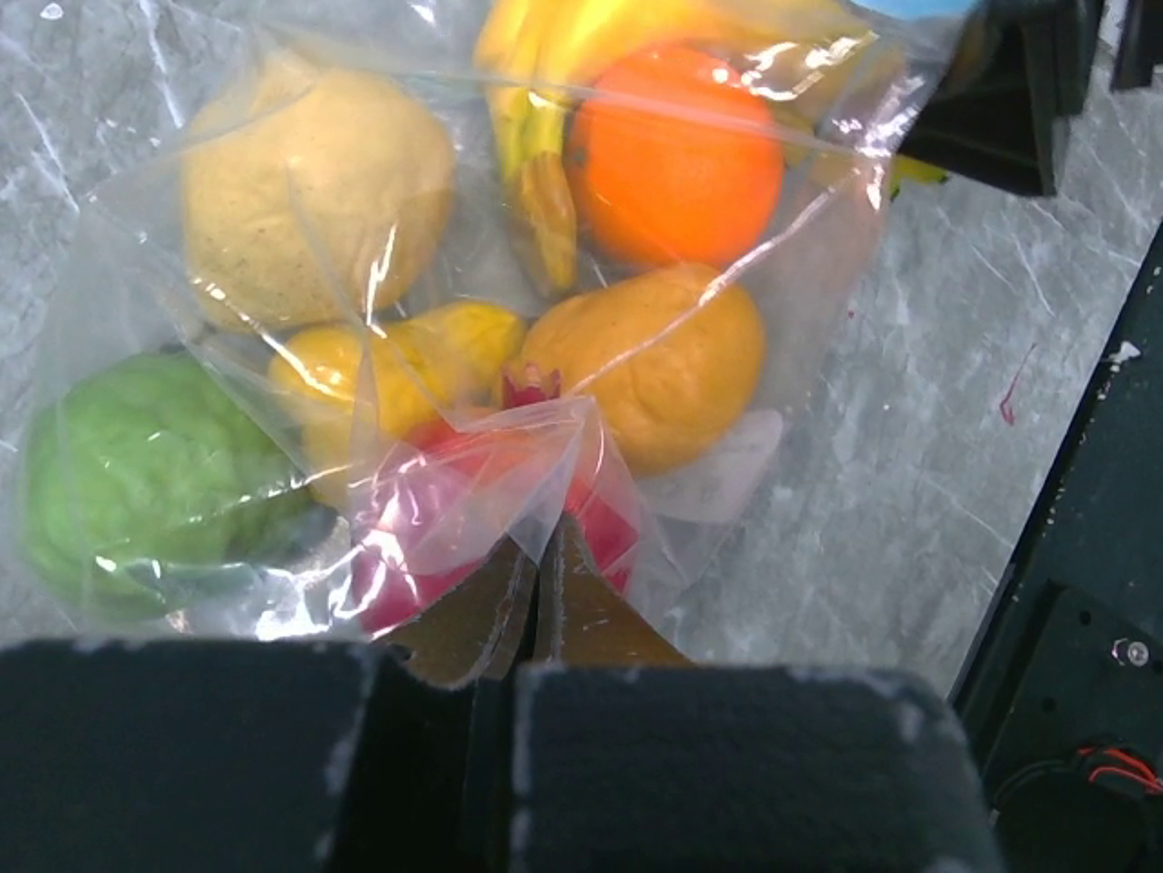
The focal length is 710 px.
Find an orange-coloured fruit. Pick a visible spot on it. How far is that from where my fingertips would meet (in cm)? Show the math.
Where the fingertips would meet: at (550, 526), depth ≈ 14.9 cm
Orange-coloured fruit: at (676, 180), depth ≈ 22.6 cm
Ahead = object depth - fingertip depth = 22.6 - 14.9 = 7.7 cm
Right of the fingertips ≈ 3.7 cm
Down from the fingertips ≈ -10.1 cm
Straight-line distance = sqrt(ahead^2 + right^2 + down^2) = sqrt(7.7^2 + 3.7^2 + (-10.1)^2) = 13.2 cm
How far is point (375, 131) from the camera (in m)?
0.20
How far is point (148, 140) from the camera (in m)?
0.26
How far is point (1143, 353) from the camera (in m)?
0.33
